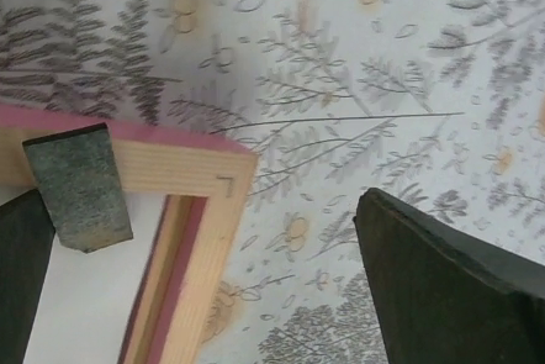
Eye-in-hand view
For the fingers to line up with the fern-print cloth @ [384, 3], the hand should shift 69 millimetres right.
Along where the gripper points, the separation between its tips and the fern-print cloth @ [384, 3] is 89 millimetres.
